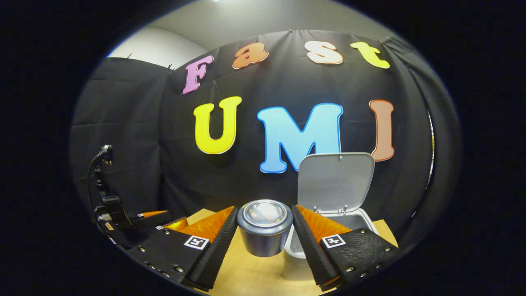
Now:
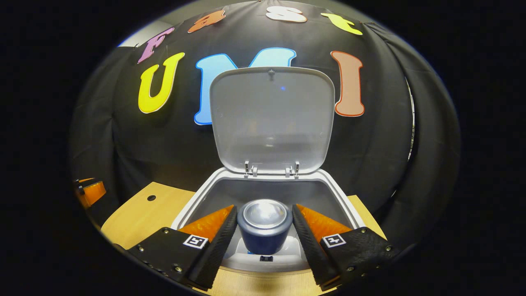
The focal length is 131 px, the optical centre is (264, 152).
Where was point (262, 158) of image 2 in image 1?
[327, 205]
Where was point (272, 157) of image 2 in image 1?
[333, 205]
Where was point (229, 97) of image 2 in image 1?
[313, 172]
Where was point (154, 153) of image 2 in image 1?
[212, 188]
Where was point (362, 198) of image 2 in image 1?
[387, 221]
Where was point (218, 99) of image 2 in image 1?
[306, 172]
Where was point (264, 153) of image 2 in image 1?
[329, 203]
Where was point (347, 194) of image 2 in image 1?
[374, 219]
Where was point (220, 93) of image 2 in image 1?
[308, 169]
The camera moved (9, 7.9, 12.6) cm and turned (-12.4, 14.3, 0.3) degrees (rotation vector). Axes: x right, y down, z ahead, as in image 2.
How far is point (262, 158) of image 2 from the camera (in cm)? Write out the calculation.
Match in image 1: (327, 205)
Lens distortion: too large to triangulate
Depth ≈ 22.7 cm
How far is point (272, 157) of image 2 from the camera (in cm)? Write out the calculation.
Match in image 1: (333, 205)
Lens distortion: too large to triangulate
Depth ≈ 22.5 cm
